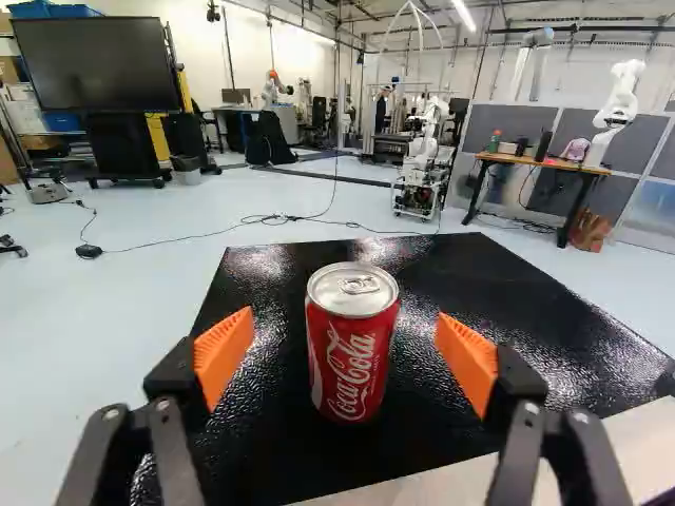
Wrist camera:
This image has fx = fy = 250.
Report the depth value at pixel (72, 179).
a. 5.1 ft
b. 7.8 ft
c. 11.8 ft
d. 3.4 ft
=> c.
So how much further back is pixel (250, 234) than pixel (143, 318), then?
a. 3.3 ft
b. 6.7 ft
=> a.
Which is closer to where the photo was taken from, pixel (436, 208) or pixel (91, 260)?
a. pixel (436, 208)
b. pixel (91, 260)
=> b.
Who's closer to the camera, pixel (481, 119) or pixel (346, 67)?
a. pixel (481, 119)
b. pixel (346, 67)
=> a.
